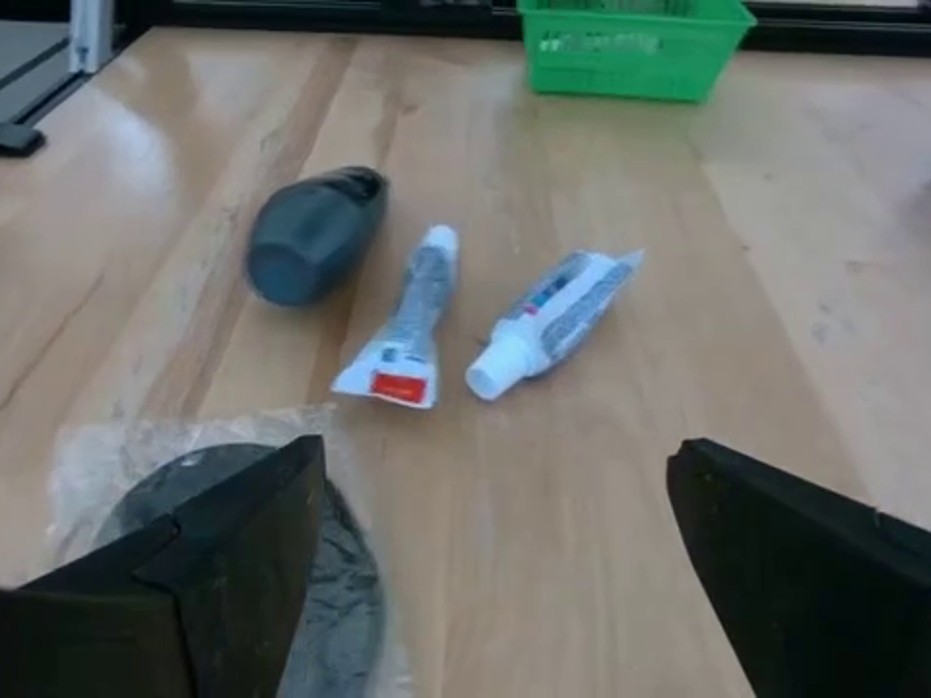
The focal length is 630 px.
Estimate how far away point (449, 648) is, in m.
0.170
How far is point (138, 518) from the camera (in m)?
0.190
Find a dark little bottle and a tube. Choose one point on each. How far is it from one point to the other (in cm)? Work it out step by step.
Dark little bottle: at (321, 216), depth ≈ 25.2 cm
Tube: at (544, 326), depth ≈ 23.5 cm
Gap across the image ≈ 9.7 cm
Depth gap = 25.2 - 23.5 = 1.7 cm
Distance = √(gap across the image² + depth gap²) = √(9.7² + 1.7²) = 9.8 cm
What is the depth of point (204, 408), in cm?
22.7
